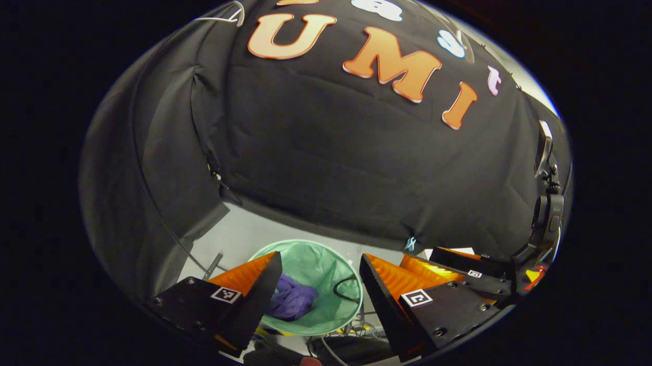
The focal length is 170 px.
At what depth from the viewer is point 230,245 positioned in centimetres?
89.6

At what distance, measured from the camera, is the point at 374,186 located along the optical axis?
0.726 m

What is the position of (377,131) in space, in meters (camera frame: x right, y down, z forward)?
(0.187, -0.214, 0.556)

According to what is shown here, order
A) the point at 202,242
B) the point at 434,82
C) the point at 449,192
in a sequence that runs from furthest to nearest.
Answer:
the point at 202,242 > the point at 449,192 > the point at 434,82

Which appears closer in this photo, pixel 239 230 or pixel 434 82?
pixel 434 82

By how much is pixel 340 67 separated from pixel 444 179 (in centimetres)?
68.7

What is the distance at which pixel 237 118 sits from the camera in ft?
1.867

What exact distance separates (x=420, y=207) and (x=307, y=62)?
2.938 feet

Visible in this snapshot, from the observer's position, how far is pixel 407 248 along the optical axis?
38.22 inches

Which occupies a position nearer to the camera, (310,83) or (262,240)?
(310,83)

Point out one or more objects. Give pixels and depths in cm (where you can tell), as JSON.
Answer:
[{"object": "round green laundry hamper", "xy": [330, 319]}, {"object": "purple garment", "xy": [294, 301]}, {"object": "hanger", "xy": [221, 18]}, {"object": "pale floor", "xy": [242, 235], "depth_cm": 95.7}, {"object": "mount", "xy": [548, 205]}]

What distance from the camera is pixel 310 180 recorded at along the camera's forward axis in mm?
753

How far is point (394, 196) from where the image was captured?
75.2 cm

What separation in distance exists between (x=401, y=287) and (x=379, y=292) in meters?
0.015

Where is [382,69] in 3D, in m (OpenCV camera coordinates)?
(0.183, -0.415, 0.391)

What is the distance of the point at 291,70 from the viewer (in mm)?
413

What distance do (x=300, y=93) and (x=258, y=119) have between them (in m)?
0.211

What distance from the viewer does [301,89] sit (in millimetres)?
468
